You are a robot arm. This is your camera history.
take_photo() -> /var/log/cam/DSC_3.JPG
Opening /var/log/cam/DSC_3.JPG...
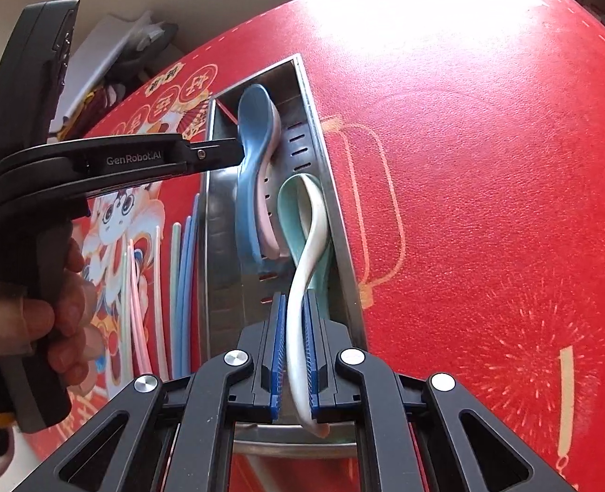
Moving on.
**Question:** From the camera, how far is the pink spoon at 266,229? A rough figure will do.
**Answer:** The camera is 184 mm from the pink spoon at 266,229.

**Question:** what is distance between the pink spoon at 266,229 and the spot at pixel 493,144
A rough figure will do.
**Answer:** The distance is about 170 mm.

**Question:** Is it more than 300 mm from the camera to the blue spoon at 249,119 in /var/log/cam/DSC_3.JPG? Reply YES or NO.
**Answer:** NO

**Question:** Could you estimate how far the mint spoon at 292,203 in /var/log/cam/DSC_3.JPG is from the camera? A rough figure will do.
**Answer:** I'd estimate 174 mm.

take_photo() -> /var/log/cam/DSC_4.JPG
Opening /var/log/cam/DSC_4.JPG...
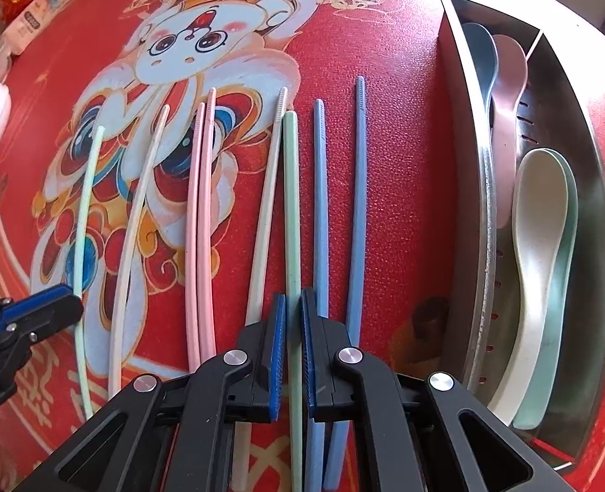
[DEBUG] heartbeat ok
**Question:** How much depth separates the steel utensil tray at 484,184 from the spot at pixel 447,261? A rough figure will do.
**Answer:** I'd say 35 mm.

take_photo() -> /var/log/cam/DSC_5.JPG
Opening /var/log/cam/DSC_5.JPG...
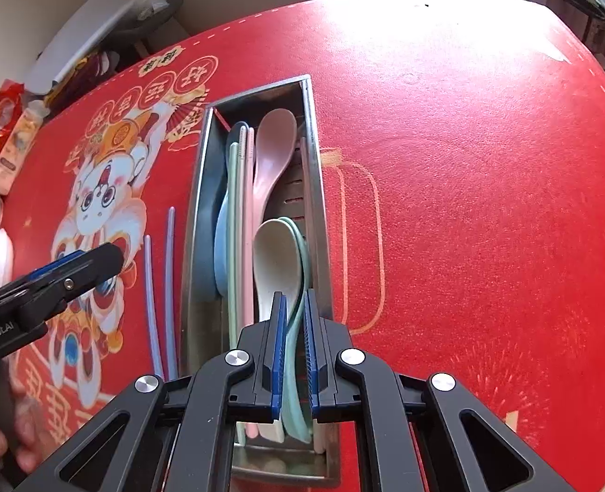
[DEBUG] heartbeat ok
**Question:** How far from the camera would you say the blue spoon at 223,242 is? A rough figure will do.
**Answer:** Somewhere near 200 mm.

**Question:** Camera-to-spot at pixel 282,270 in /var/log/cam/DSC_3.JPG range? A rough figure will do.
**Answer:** 196 mm, roughly.

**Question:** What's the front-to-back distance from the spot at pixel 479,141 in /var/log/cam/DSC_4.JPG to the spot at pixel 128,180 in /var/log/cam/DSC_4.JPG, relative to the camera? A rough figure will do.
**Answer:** The spot at pixel 128,180 in /var/log/cam/DSC_4.JPG sits 60 mm further back.

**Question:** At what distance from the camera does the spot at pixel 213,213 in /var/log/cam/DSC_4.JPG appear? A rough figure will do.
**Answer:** 145 mm from the camera.

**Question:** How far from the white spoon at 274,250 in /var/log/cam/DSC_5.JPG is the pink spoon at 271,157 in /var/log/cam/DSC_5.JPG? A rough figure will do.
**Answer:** Somewhere around 81 mm.

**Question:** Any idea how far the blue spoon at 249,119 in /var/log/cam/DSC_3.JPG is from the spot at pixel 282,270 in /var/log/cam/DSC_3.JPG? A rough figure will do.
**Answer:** Around 115 mm, point to point.

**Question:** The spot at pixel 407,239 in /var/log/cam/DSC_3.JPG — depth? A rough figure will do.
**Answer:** The camera is 170 mm from the spot at pixel 407,239 in /var/log/cam/DSC_3.JPG.

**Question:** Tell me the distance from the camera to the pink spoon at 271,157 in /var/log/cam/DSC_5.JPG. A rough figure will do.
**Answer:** It's 219 mm away.

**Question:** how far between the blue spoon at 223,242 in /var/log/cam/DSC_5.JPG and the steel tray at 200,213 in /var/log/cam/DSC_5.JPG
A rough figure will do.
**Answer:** ~26 mm

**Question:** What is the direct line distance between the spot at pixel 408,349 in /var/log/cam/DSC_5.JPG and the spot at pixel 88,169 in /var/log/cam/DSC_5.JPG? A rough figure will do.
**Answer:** Estimated: 456 mm.

